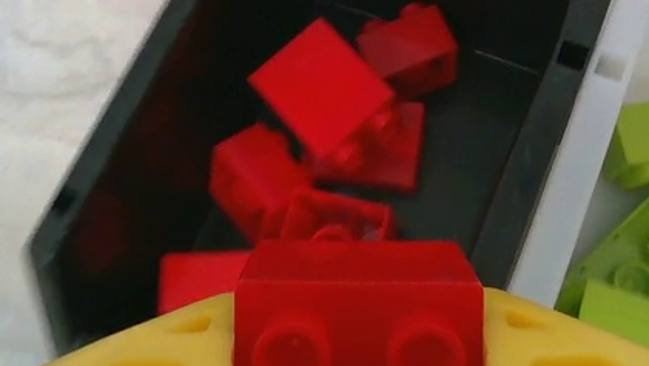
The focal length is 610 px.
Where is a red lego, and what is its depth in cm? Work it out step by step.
Location: (359, 343)
Edge pixels: (235, 353), (483, 353)
Size in the image = 483 - 235 = 248 px
Actual size ≈ 2.9 cm
Distance from the camera = focal length × actual size / size in the image = 610 × 2.9 / 248 = 7.1 cm
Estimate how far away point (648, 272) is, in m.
0.193
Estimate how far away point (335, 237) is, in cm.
18.8
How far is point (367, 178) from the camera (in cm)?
21.4
